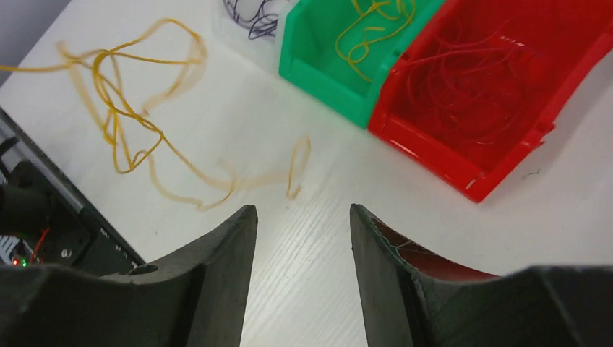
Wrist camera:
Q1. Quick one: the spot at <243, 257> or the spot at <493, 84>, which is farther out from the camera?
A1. the spot at <493, 84>

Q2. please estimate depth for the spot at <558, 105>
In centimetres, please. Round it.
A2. 22 cm

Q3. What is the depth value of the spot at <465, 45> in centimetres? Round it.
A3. 31 cm

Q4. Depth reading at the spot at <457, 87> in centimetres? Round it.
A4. 31 cm

